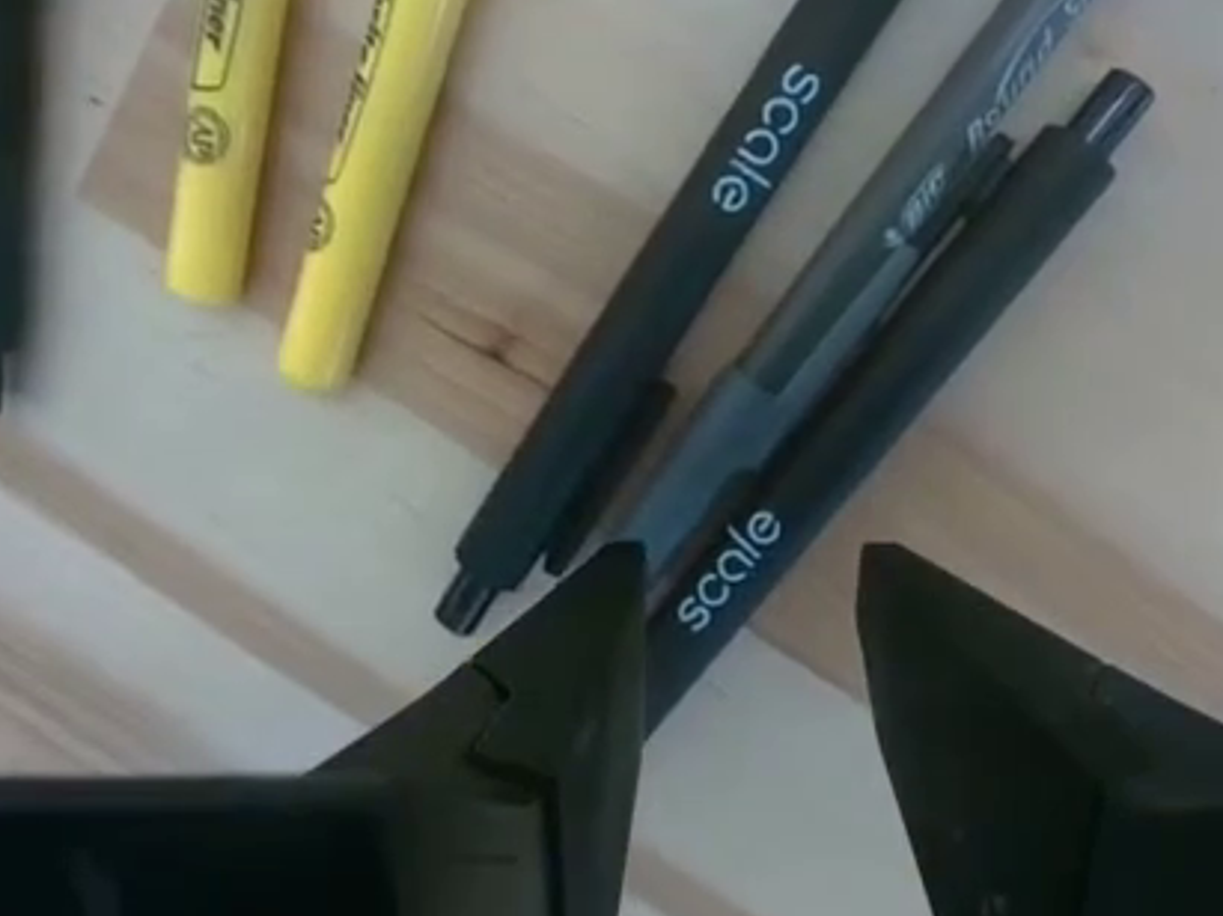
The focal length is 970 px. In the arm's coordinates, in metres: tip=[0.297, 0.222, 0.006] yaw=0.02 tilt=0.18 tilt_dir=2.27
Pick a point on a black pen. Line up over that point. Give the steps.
Black pen: pixel (1054, 185)
Spot straight below the gripper: (761, 551)
Offset right in the picture ≈ 0.032 m
Offset up in the picture ≈ 0.043 m
Picture right, in the arm's axes = (cos(yaw), sin(yaw)) = (cos(0.02), sin(0.02)) = (1.000, 0.020)
Picture up, in the arm's axes = (-sin(yaw), cos(yaw)) = (-0.020, 1.000)
Move = offset right · picture right + offset up · picture up = 0.032 · (1.000, 0.020) + 0.043 · (-0.020, 1.000) = (0.031, 0.044) m
Goal = tip + move = (0.297, 0.222) + (0.031, 0.044) = (0.328, 0.266) m
Distance to move = √(0.031² + 0.044²) = 0.054 m
Already lined up (within 0.02 m)? 0.054 ≥ 0.02, so no
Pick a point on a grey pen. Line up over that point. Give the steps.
Grey pen: pixel (941, 165)
Spot straight below the gripper: (761, 551)
Offset right in the picture ≈ 0.019 m
Offset up in the picture ≈ 0.046 m
Picture right, in the arm's axes = (cos(yaw), sin(yaw)) = (cos(0.02), sin(0.02)) = (1.000, 0.020)
Picture up, in the arm's axes = (-sin(yaw), cos(yaw)) = (-0.020, 1.000)
Move = offset right · picture right + offset up · picture up = 0.019 · (1.000, 0.020) + 0.046 · (-0.020, 1.000) = (0.018, 0.046) m
Goal = tip + move = (0.297, 0.222) + (0.018, 0.046) = (0.315, 0.268) m
Distance to move = √(0.018² + 0.046²) = 0.049 m
Already lined up (within 0.02 m)? 0.049 ≥ 0.02, so no
